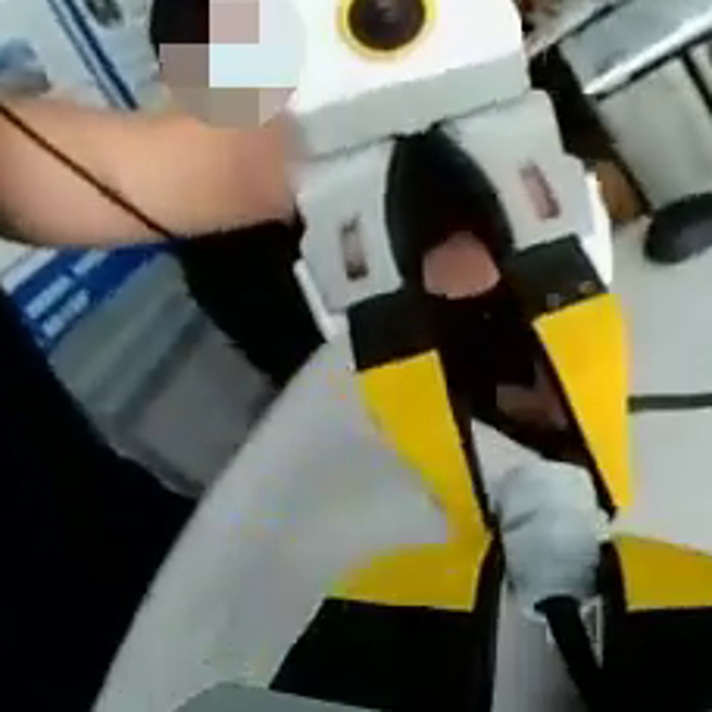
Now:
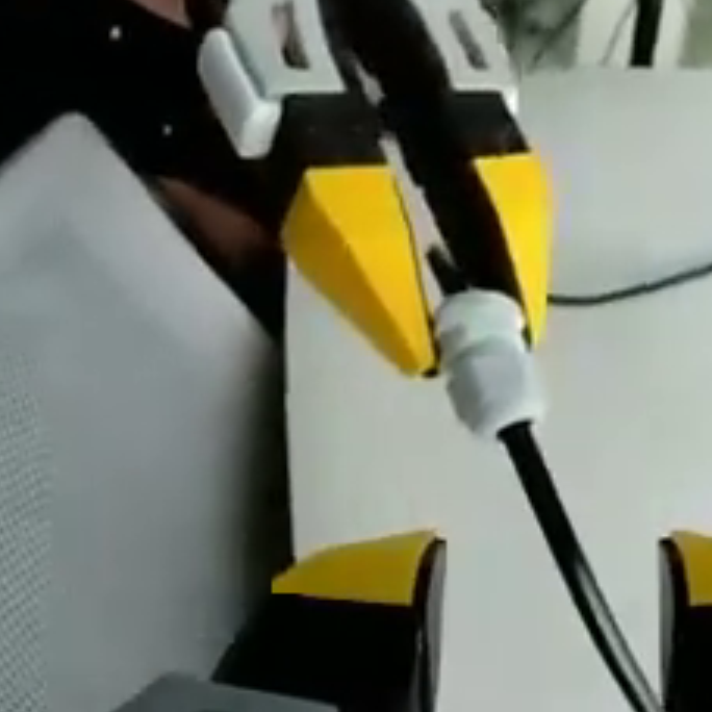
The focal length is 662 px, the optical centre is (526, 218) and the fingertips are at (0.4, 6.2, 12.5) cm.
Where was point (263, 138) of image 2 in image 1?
[346, 351]
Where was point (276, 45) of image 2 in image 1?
[341, 262]
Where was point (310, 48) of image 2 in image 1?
[372, 254]
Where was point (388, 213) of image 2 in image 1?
[435, 399]
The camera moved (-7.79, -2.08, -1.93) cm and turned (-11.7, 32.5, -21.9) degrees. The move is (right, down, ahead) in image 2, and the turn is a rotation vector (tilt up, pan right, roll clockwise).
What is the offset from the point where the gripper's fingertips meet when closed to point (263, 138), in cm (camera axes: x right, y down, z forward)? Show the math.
Match in image 1: (346, 351)
Lens distortion: significant, but it mostly cancels in the depth
Without the rotation = (346, 351) rotated by (11.7, -32.5, 21.9) degrees = (-217, 37)
Parallax in x = -217 - 263 = -480 px
Pixels from centre = -217 - 526 = -743 px
Depth = (focal length * move right - pixels from centre * move ahead) / parallax = (662 * (-7.79) - (-743) * (-1.93)) / (-480) = (-5156.98 - 1433.99) / (-480) = -6590.97 / (-480) = 13.7 cm
Right of the camera ≈ -5.8 cm
Down from the camera ≈ -1.8 cm
Offset = (right, down, depth) - fingertips = (-5.8, -1.8, 13.7) - (0.4, 6.2, 12.5) = (-6.2, -8.0, 1.2) cm
If I closed now, would that point be between the fingertips? no
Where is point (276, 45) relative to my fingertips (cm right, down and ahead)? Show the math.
Match in image 1: (341, 262)
Lens distortion: significant, but it mostly cancels in the depth
Without the rotation = (341, 262) rotated by (11.7, -32.5, 21.9) degrees = (-186, -89)
Parallax in x = -186 - 276 = -462 px
Pixels from centre = -186 - 526 = -712 px
Depth = (focal length * move right - pixels from centre * move ahead) / parallax = (662 * (-7.79) - (-712) * (-1.93)) / (-462) = (-5156.98 - 1374.16) / (-462) = -6531.14 / (-462) = 14.1 cm
Right of the camera ≈ -5.8 cm
Down from the camera ≈ -4.0 cm
Offset = (right, down, depth) - fingertips = (-5.8, -4.0, 14.1) - (0.4, 6.2, 12.5) = (-6.2, -10.2, 1.6) cm
If I closed now, would that point be between the fingertips? no
